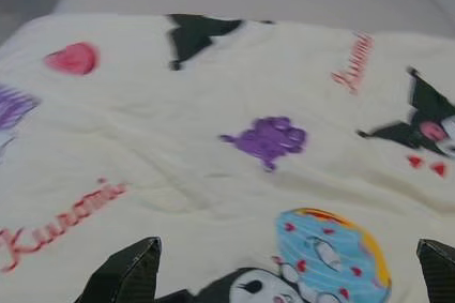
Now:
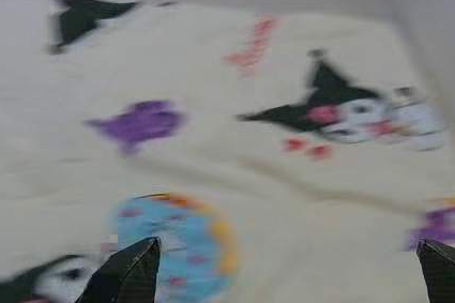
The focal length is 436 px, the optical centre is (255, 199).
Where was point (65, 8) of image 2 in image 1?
[177, 25]
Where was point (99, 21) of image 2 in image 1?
[211, 38]
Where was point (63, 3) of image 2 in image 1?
[174, 20]
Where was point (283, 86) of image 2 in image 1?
[389, 103]
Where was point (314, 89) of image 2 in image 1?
[416, 107]
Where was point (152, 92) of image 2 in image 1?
[273, 109]
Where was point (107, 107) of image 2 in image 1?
[237, 122]
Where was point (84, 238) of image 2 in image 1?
[252, 251]
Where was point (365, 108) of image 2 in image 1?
out of view
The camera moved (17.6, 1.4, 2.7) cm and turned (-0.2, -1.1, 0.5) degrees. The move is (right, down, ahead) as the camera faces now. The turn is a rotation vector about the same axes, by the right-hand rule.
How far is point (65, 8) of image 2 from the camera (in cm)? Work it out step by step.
Same point in image 1: (177, 25)
Lens distortion: small
With the camera's turn undone = (177, 25) rotated by (0.2, 1.1, -0.5) degrees = (184, 24)
Disparity in x = 184 - 65 = 119 px
Pixels from centre = 184 - 255 = -71 px
Depth = (focal length × move right - pixels from centre × move ahead) / disparity = (436 × 17.6 - (-71) × 2.7) / 119 = (7673.6 - (-191.7)) / 119 = 7865.3 / 119 = 66.1 cm
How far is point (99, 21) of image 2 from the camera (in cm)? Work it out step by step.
Same point in image 1: (211, 38)
Lens distortion: small
With the camera's turn undone = (211, 38) rotated by (0.2, 1.1, -0.5) degrees = (218, 37)
Disparity in x = 218 - 99 = 119 px
Pixels from centre = 218 - 255 = -37 px
Depth = (focal length × move right - pixels from centre × move ahead) / disparity = (436 × 17.6 - (-37) × 2.7) / 119 = (7673.6 - (-99.9)) / 119 = 7773.5 / 119 = 65.3 cm
